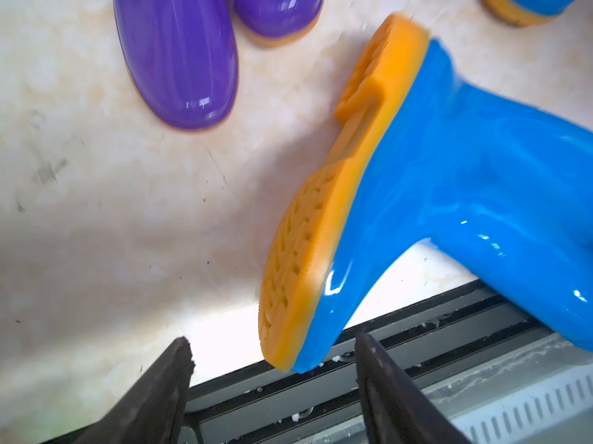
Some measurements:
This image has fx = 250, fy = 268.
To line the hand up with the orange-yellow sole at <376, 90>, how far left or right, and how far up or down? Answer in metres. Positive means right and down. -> 0.062, -0.084
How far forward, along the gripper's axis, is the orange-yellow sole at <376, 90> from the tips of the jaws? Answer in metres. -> 0.097
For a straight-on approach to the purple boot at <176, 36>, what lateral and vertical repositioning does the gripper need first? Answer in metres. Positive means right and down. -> -0.057, -0.111
